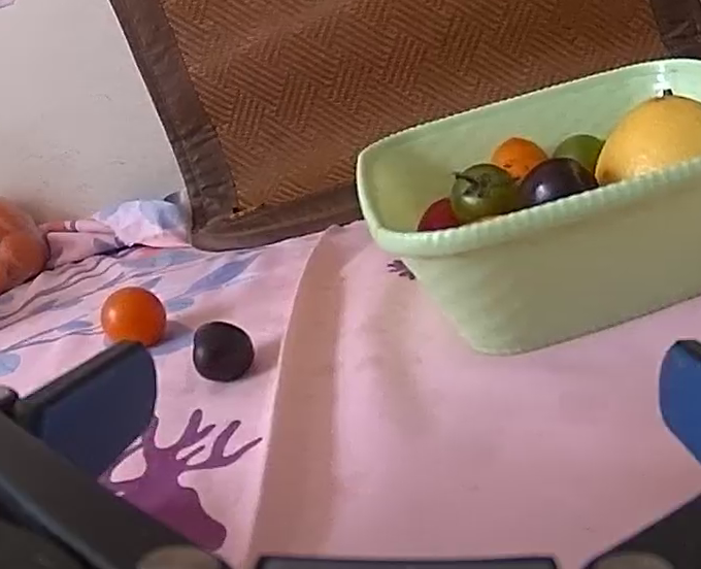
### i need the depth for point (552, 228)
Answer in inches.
8.7

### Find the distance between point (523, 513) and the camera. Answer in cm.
18.7

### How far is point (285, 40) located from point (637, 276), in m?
0.349

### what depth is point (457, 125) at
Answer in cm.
37.5

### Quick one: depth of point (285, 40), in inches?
20.1

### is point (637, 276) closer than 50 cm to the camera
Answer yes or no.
yes

